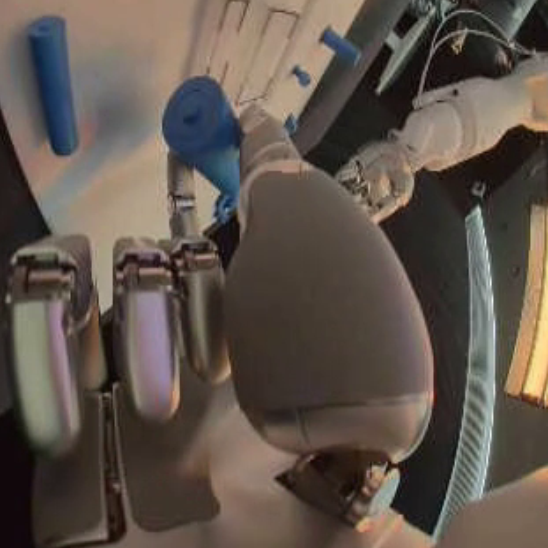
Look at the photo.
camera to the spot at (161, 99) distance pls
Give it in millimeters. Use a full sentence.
The spot at (161, 99) lies at roughly 117 mm from the camera.

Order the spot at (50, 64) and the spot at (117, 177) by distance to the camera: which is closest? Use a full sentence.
Depth-wise, of the spot at (50, 64) and the spot at (117, 177), the nearer is the spot at (50, 64).

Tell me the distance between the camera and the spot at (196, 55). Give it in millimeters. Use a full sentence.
Measured from the camera, the spot at (196, 55) is 113 mm away.

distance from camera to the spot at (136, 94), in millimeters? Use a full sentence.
From the lens, the spot at (136, 94) is about 100 mm away.

